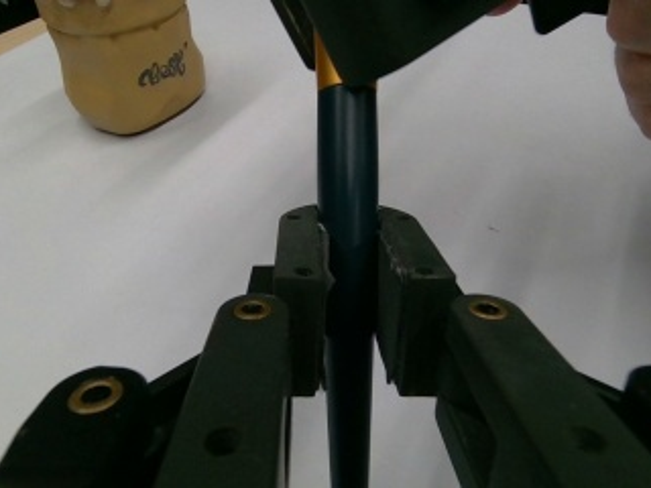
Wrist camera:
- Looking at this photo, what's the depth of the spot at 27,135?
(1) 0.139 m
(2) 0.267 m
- 2
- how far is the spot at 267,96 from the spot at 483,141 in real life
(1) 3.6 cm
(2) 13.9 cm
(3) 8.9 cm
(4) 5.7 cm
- 2
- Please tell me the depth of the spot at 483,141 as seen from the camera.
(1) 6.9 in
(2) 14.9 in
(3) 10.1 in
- 3
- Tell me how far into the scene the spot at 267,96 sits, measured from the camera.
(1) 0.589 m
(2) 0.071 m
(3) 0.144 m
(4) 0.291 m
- 4
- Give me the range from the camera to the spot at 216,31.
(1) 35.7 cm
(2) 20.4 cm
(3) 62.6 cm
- 1
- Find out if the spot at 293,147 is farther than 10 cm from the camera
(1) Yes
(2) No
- 1
